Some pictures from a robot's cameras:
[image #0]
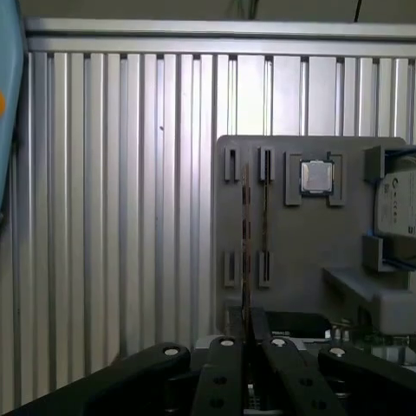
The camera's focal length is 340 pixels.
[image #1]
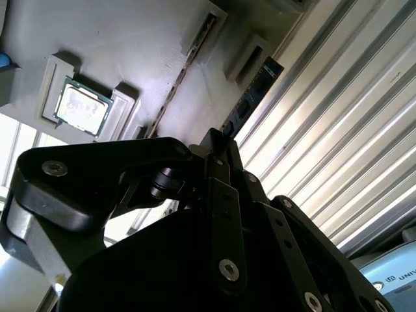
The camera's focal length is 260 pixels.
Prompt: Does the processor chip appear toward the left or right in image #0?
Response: right

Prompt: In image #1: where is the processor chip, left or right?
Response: left

